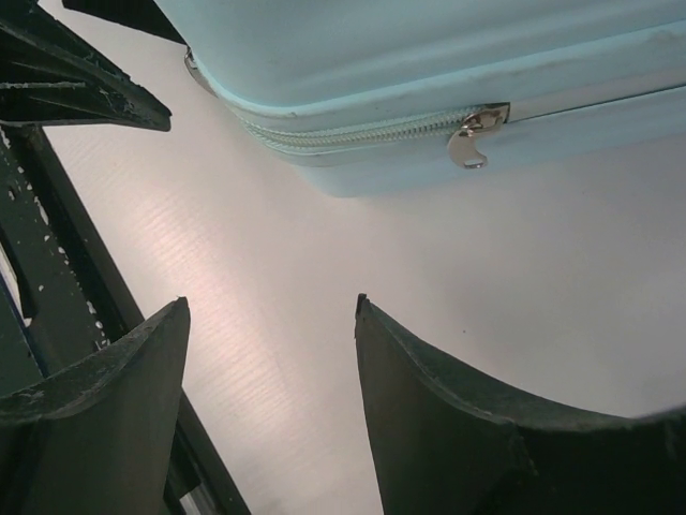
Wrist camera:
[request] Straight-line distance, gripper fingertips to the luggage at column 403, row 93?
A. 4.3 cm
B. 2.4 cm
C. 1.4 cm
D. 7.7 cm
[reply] D.
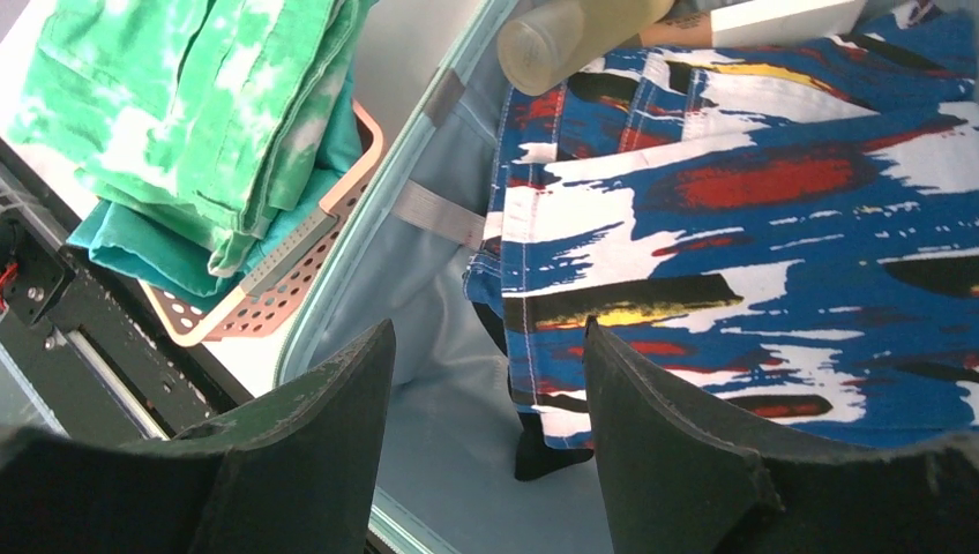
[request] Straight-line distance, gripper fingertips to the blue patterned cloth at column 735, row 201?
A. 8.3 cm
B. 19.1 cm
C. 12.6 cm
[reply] B.
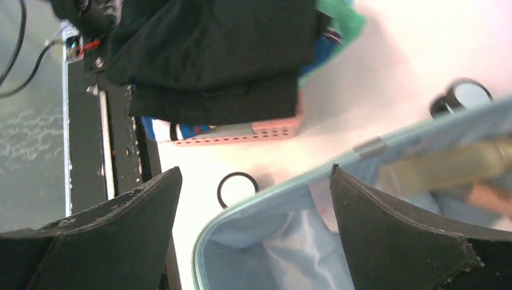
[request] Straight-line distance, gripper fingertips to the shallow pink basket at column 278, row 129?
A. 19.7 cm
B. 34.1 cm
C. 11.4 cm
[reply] A.
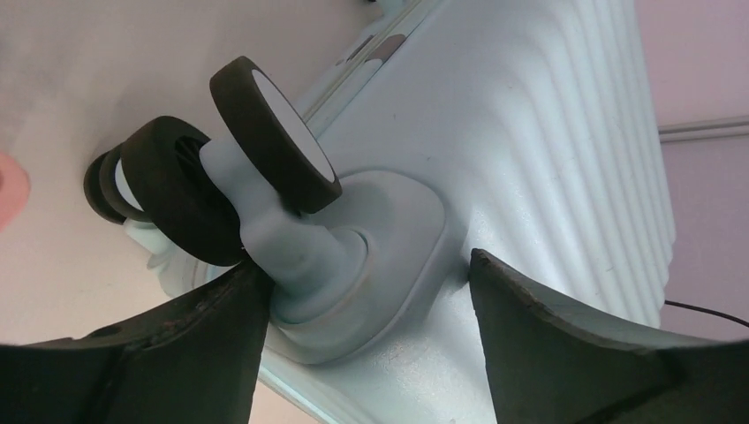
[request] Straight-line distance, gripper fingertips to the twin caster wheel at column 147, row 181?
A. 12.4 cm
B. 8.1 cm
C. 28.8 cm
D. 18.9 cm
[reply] B.
